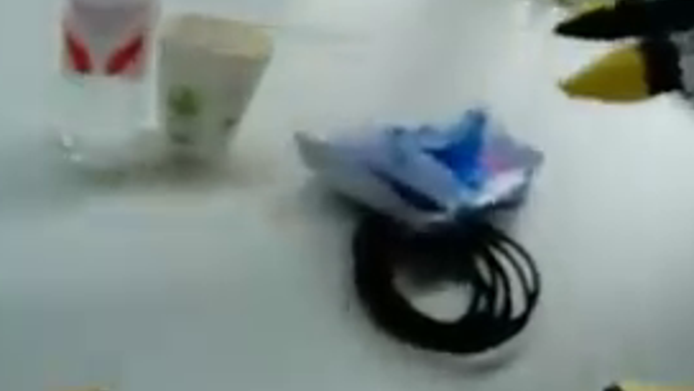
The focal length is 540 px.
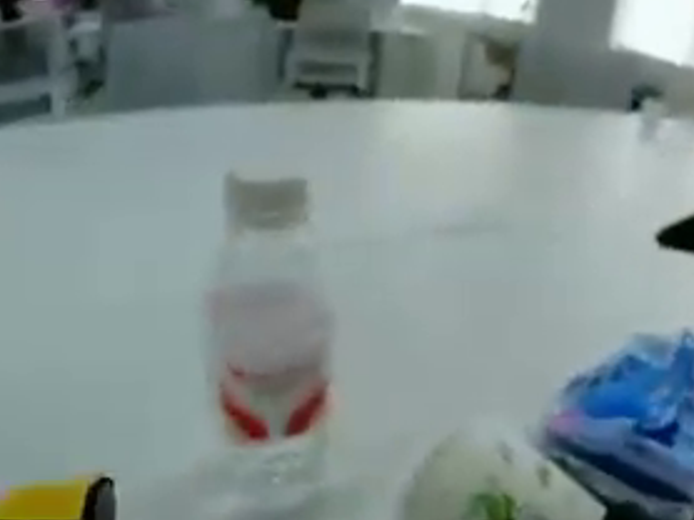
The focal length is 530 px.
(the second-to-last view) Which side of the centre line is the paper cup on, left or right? Left.
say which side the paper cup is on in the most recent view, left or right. Right.
